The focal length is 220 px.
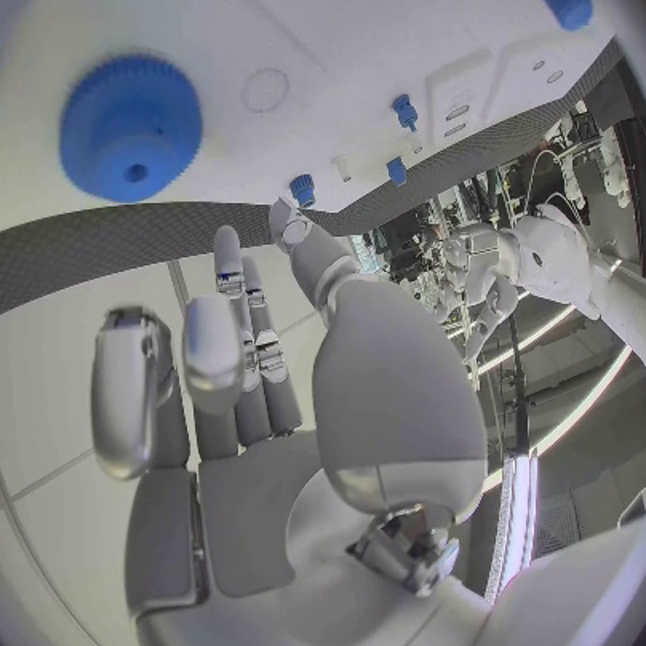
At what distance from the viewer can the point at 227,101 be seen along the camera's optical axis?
73mm

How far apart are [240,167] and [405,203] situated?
1.634 ft

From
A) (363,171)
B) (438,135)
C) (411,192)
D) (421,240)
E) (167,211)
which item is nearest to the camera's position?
(167,211)

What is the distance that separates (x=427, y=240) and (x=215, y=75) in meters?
1.93

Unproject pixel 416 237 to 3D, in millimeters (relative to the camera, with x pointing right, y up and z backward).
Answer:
(794, 566, -1671)

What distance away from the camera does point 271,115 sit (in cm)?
9.6

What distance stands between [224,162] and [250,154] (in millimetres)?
17

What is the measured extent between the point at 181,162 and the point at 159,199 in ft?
0.20

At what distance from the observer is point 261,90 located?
76mm

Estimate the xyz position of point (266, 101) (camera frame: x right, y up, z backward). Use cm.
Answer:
(-2.8, 9.0, -8.4)

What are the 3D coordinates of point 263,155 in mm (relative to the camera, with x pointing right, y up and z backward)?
(-41, 92, -127)

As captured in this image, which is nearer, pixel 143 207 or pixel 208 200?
pixel 143 207

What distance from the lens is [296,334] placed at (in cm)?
133.9

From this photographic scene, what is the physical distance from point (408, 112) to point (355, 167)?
0.09 metres

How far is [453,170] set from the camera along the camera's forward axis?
0.36 metres

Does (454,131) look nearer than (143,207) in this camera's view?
No

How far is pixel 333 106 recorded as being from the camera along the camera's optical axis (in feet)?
0.35

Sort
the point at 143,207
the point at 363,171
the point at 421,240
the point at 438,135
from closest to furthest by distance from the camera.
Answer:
1. the point at 143,207
2. the point at 438,135
3. the point at 363,171
4. the point at 421,240

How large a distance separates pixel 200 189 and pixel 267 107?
0.235 feet

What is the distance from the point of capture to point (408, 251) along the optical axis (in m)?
1.78

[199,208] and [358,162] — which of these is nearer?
[199,208]

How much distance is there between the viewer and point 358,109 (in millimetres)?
118

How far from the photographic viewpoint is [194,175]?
4.29 inches
